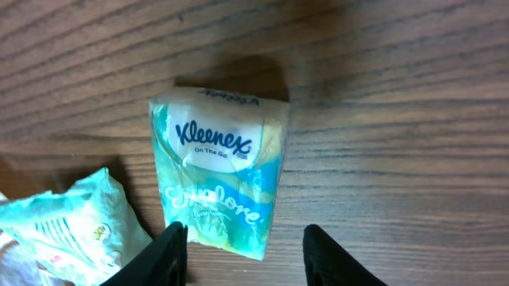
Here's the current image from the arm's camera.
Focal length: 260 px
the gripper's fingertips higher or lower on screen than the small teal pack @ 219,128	Lower.
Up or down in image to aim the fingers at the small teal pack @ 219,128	Up.
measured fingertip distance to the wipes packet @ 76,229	9.3 centimeters.
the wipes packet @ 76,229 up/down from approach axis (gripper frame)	Down 2.1 centimeters.
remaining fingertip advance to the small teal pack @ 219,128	1.5 centimeters.
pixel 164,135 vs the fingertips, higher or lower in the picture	Higher.
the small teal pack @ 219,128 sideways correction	Left 1.2 centimeters.
